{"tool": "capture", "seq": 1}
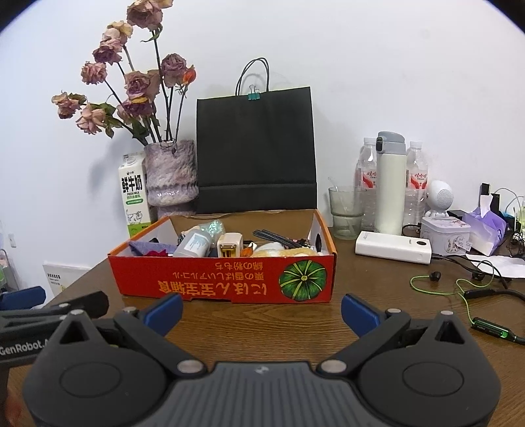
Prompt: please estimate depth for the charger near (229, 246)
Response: Roughly 34.8 cm.

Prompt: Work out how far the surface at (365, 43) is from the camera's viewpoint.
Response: The surface at (365, 43) sits about 44.8 cm away.

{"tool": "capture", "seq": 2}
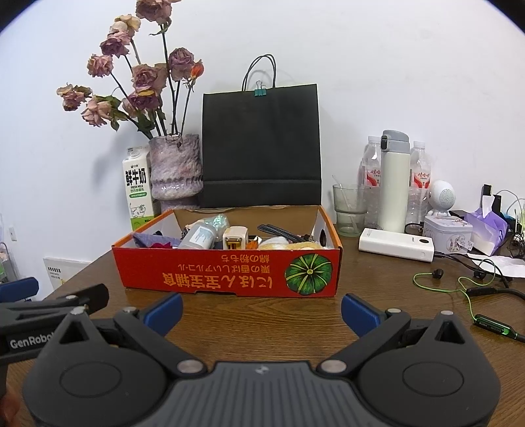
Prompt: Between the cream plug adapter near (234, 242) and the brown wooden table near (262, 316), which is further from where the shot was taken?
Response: Looks like the cream plug adapter.

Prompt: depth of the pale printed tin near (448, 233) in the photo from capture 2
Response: Depth: 37.7 cm.

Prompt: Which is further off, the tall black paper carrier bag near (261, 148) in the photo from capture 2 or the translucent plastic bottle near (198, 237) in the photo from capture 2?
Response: The tall black paper carrier bag sits farther back.

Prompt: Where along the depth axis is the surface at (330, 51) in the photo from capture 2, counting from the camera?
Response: Close to 47.5 cm.

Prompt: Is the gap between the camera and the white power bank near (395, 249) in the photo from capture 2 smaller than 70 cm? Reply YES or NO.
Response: YES

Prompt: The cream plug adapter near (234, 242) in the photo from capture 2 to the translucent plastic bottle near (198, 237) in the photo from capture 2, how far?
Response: Around 5.5 cm, point to point.

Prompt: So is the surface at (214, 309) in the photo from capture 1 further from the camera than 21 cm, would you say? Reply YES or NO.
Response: YES

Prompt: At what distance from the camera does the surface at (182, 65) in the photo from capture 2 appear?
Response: Maybe 37.3 cm.

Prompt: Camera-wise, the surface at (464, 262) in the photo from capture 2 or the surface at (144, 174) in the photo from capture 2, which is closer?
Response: The surface at (464, 262) in the photo from capture 2, it seems.

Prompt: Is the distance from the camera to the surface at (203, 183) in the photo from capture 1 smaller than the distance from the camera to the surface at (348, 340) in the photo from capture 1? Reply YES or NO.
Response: NO

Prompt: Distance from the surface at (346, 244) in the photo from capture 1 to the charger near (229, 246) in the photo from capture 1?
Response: Somewhere around 26.6 cm.

